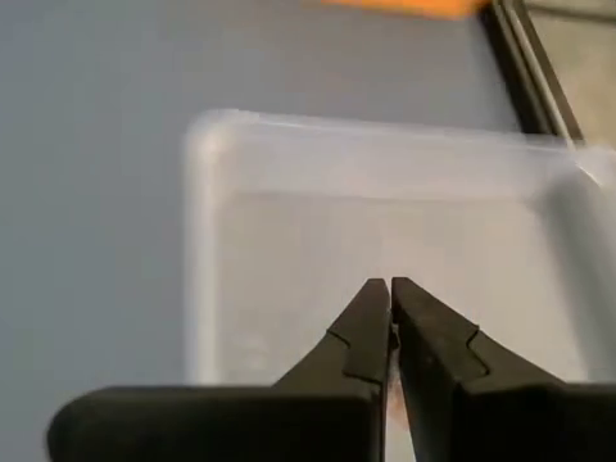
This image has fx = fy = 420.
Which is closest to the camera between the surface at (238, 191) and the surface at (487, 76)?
Looking at the surface at (238, 191) and the surface at (487, 76), the camera sits closer to the surface at (238, 191).
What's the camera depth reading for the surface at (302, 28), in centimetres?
Relative to the camera, the surface at (302, 28) sits at a depth of 30.3 cm.
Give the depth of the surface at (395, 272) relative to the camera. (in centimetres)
The distance between the lens and the surface at (395, 272) is 24.8 cm.
